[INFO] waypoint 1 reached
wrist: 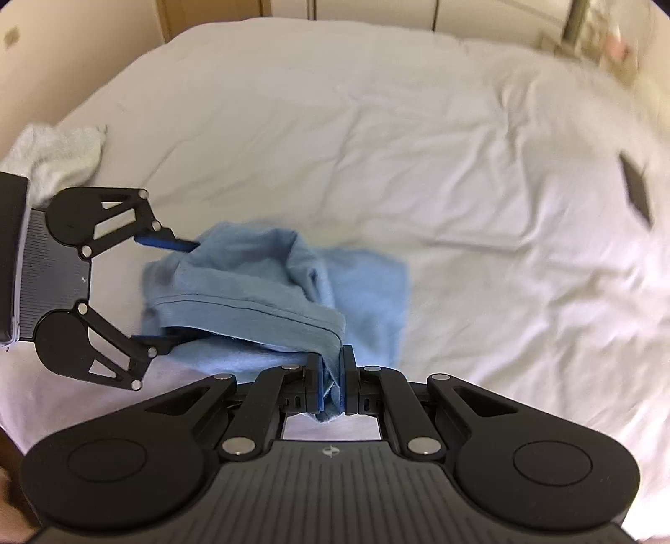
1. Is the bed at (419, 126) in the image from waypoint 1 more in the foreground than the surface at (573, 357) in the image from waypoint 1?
No
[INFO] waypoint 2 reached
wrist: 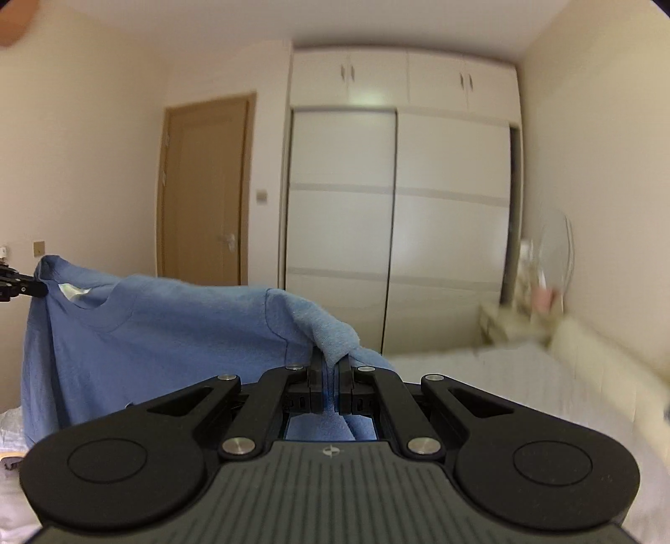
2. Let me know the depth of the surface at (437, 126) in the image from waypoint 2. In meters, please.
About 2.090 metres
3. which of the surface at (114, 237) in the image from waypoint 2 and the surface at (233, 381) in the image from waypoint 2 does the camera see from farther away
The surface at (114, 237) in the image from waypoint 2
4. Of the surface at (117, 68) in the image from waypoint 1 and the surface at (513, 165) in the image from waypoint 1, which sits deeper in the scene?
The surface at (117, 68) in the image from waypoint 1
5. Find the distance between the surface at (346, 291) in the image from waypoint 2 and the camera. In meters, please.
About 2.343 metres
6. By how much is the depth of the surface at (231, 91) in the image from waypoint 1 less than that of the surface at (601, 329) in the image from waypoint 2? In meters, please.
0.516 metres
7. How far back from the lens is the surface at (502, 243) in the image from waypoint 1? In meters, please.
About 0.344 metres
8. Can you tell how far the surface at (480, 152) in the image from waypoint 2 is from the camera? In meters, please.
About 2.064 metres
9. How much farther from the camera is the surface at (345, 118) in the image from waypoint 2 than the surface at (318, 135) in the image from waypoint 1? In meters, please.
1.765 metres
